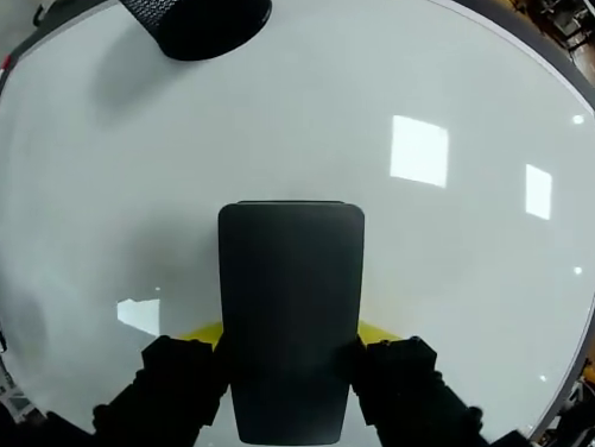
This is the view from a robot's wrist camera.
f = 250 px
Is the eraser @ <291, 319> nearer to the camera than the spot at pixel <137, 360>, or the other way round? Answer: eraser @ <291, 319>
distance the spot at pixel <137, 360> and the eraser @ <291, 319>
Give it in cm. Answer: 13.5
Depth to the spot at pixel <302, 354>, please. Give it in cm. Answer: 8.3
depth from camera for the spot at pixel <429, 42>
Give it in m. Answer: 0.120
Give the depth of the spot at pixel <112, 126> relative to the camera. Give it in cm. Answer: 12.5
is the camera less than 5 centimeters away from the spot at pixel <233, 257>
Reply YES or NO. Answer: NO.
